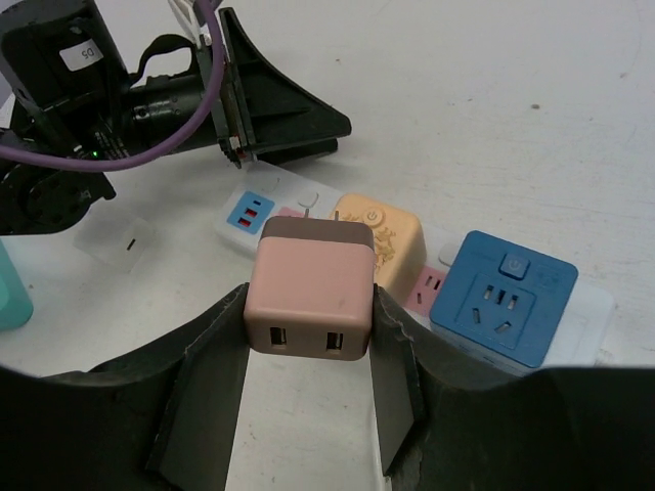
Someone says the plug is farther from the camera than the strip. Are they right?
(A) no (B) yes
A
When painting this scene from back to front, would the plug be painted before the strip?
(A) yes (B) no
B
